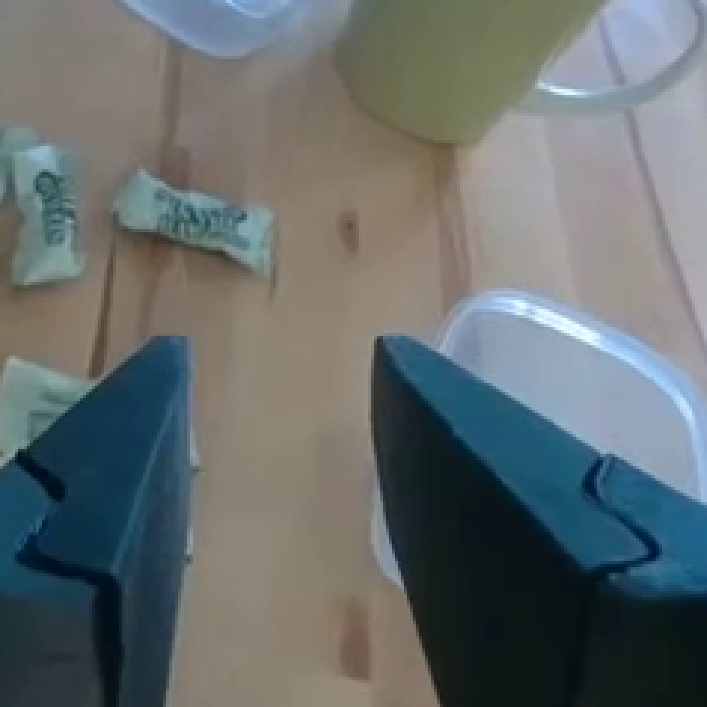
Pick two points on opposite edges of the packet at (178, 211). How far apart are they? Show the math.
Physical size ≈ 5.4 cm
Edge pixels: (119, 190), (270, 244)
Size in the image = √((270 - 119)² + (244 - 190)²) = 160 px
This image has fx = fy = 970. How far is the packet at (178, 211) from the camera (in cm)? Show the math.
Distance from the camera = focal length · physical size / size in the image = 970 · 5.4 / 160 = 32.7 cm
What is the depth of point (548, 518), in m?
0.068
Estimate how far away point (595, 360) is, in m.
0.277
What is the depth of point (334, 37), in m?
0.416
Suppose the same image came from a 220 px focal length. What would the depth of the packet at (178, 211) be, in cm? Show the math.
Distance from the camera = focal length · physical size / size in the image = 220 · 5.4 / 160 = 7.4 cm
